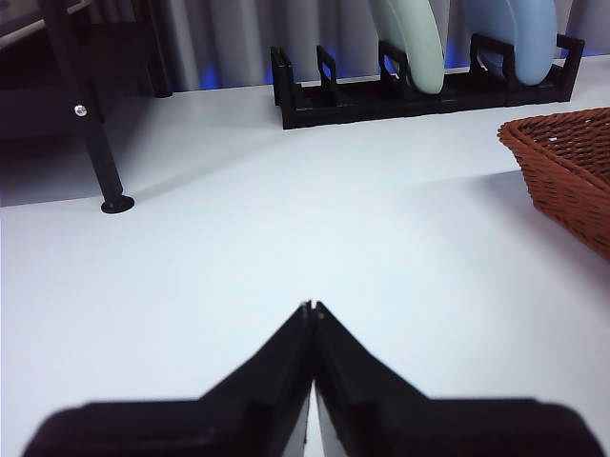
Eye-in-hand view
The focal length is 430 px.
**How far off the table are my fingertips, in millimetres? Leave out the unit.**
106

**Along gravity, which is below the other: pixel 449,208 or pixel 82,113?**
pixel 449,208

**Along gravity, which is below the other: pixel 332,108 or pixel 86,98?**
pixel 332,108

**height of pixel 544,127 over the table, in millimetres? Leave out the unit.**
62

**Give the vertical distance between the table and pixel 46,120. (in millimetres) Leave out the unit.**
93

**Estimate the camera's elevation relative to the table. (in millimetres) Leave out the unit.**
202

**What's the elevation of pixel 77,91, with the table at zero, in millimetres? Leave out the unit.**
112

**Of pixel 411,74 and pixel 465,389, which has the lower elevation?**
pixel 465,389

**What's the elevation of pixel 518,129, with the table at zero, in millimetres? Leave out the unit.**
65

